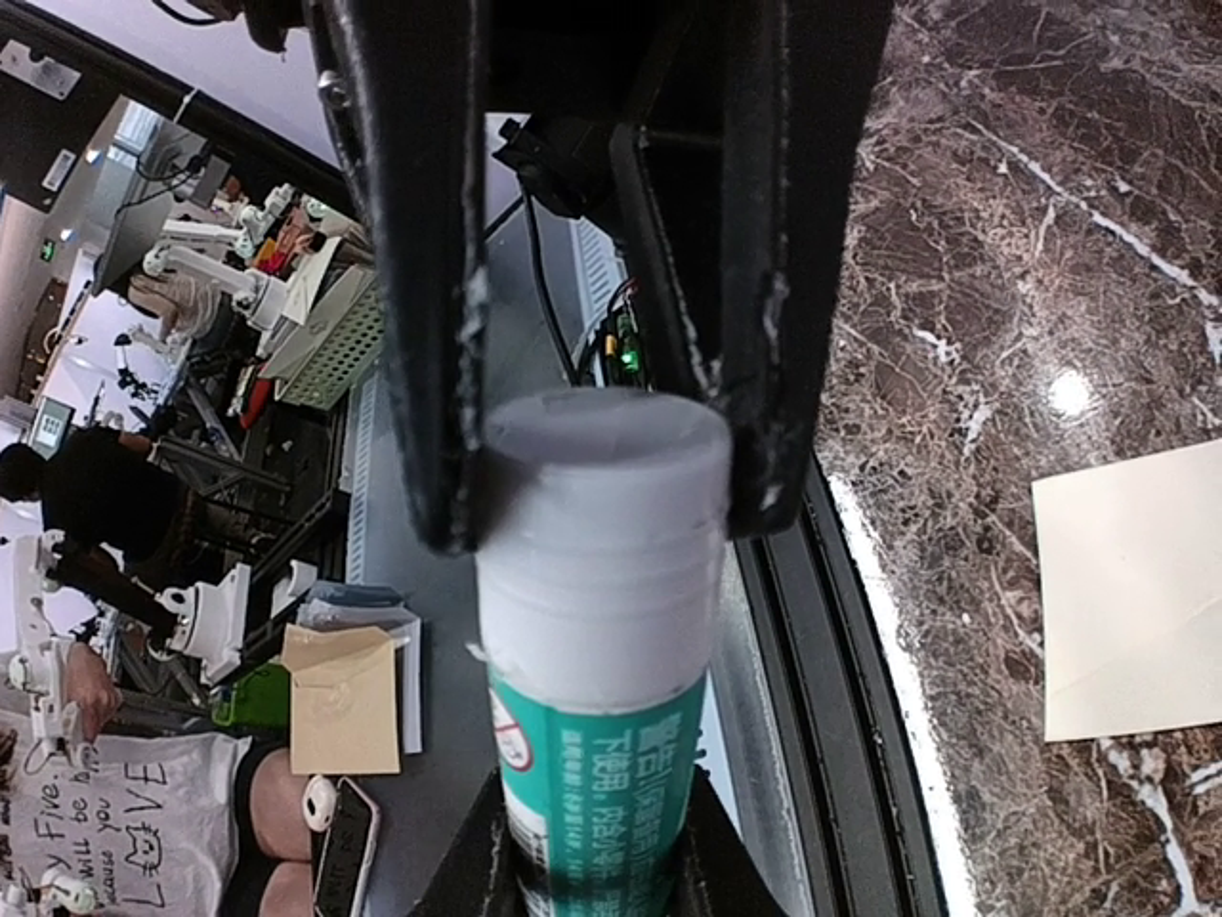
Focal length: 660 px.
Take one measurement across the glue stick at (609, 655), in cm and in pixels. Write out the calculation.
True size ≈ 2.0 cm
Opposite edges: (484, 645), (706, 663)
Size in the image = √((706 - 484)² + (663 - 645)²) = 223 px
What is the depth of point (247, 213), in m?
0.989
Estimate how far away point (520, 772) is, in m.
0.061
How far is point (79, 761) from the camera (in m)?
0.615
